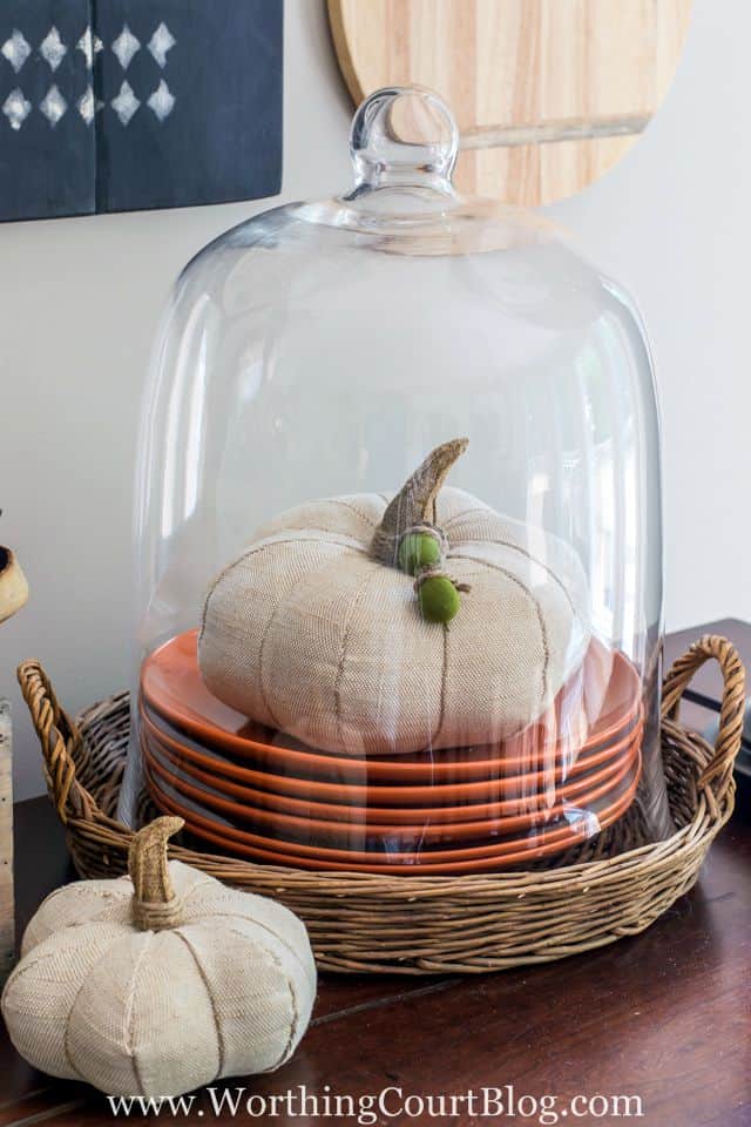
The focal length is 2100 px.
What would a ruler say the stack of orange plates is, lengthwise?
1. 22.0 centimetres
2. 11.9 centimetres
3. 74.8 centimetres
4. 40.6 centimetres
1.

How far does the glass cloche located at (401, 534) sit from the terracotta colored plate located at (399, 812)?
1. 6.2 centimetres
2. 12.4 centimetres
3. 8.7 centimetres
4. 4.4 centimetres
2.

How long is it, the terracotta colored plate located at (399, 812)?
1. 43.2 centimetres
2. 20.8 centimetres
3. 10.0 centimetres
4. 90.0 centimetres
2.

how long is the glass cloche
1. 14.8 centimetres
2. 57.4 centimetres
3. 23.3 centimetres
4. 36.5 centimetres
4.

